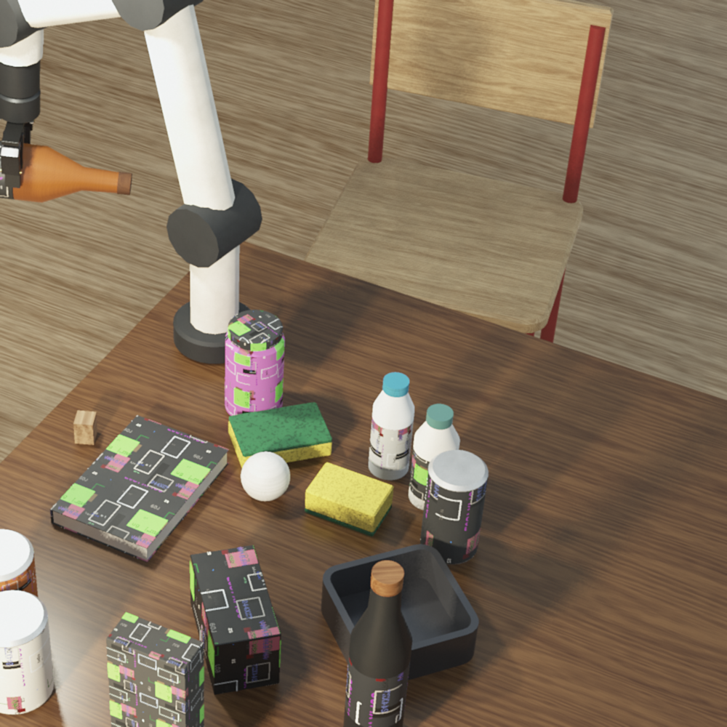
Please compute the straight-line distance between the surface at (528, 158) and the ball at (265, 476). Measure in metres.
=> about 2.32 meters
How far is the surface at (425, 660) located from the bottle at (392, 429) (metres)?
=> about 0.30 meters
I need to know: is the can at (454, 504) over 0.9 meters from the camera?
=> yes
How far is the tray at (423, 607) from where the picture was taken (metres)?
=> about 1.80 meters
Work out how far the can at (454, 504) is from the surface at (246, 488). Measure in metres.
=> about 0.26 meters
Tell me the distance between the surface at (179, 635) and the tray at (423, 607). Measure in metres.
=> about 0.38 meters
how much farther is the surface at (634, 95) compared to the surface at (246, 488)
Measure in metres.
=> about 2.43 meters
